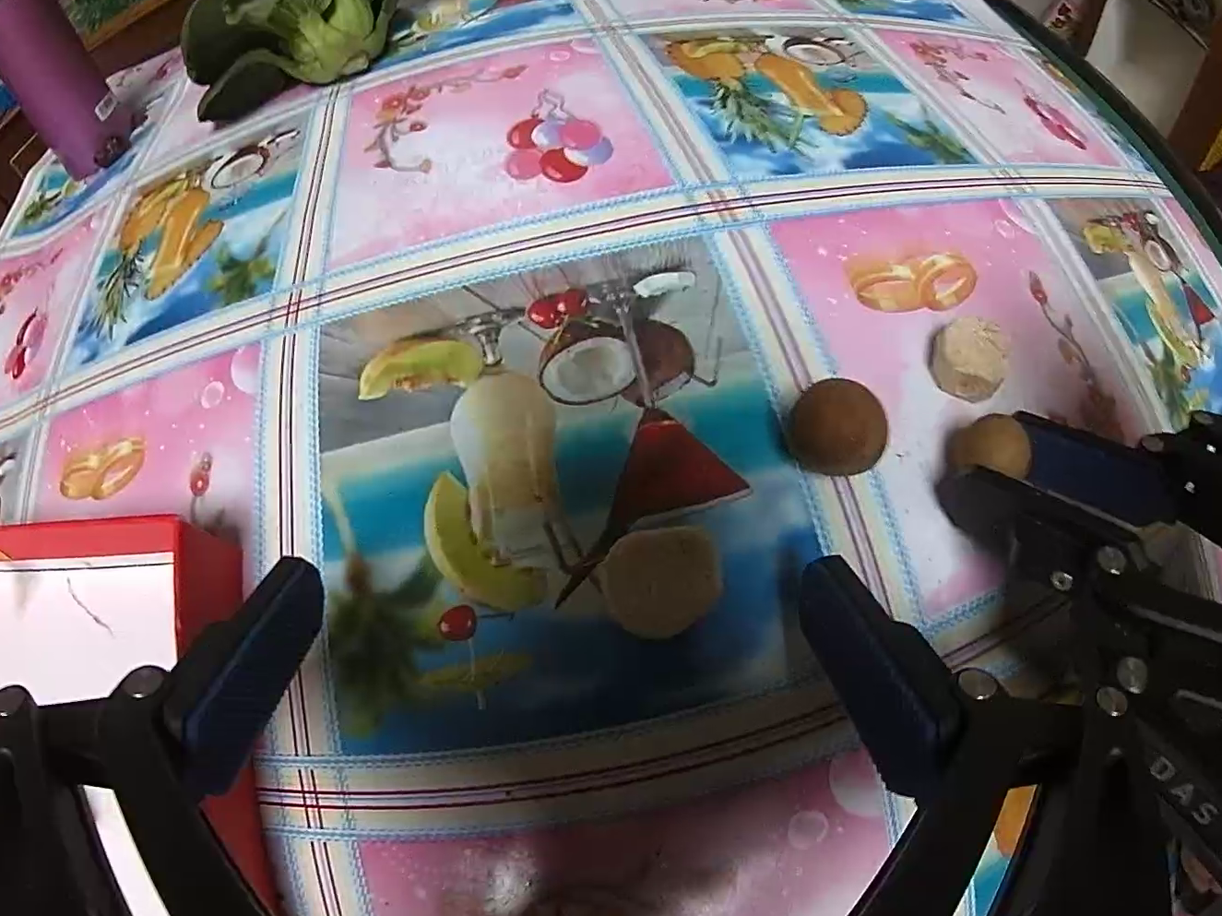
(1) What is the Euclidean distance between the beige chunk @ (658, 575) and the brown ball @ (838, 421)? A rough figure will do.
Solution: It's about 5 centimeters.
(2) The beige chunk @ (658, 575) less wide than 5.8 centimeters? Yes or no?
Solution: yes
